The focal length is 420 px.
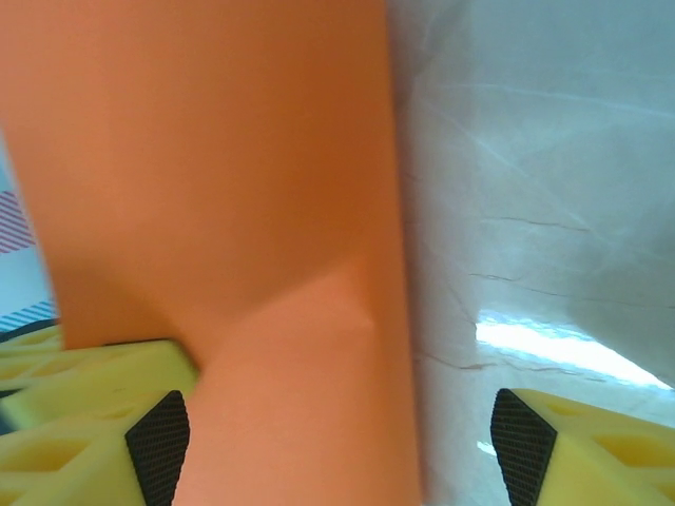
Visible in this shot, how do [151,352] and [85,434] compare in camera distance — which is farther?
[151,352]

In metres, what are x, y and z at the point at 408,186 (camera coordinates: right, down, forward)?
(0.022, -0.020, 0.121)

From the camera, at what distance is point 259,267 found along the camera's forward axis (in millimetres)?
112

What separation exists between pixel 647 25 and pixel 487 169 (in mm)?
39

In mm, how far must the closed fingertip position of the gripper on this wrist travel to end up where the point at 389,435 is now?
60

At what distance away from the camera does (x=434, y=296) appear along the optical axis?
0.421 feet

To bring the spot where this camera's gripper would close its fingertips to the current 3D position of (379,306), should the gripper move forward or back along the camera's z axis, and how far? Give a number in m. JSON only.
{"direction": "forward", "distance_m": 0.028}

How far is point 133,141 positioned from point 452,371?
115 mm

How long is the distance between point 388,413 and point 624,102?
0.357 ft

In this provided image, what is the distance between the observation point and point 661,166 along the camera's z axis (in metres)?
0.079

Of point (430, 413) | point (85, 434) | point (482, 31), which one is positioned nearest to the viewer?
point (85, 434)

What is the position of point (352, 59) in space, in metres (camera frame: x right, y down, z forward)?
(0.005, -0.049, 0.104)

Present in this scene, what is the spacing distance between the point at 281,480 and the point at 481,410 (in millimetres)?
71

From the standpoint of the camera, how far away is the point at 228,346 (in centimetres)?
11.6

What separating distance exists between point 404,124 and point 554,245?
0.163ft

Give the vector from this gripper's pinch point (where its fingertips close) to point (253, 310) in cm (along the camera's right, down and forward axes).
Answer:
(-2.3, -2.0, 2.2)

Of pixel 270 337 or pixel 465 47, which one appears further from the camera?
pixel 270 337

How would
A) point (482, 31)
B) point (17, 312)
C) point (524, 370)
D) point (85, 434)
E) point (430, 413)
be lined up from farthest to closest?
point (17, 312)
point (430, 413)
point (524, 370)
point (482, 31)
point (85, 434)

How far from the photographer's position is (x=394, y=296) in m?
0.125

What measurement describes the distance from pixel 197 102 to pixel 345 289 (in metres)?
0.062

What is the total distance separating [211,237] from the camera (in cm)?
10.9

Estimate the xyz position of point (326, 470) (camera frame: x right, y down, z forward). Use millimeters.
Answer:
(-2, 74, 142)

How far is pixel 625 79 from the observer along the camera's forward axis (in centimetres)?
7.9

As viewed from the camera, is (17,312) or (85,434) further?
(17,312)

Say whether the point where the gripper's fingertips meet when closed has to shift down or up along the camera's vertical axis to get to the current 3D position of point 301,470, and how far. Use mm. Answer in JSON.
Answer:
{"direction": "down", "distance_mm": 38}

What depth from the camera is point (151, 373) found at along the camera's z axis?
108 mm

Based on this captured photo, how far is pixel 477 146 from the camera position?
0.103 m
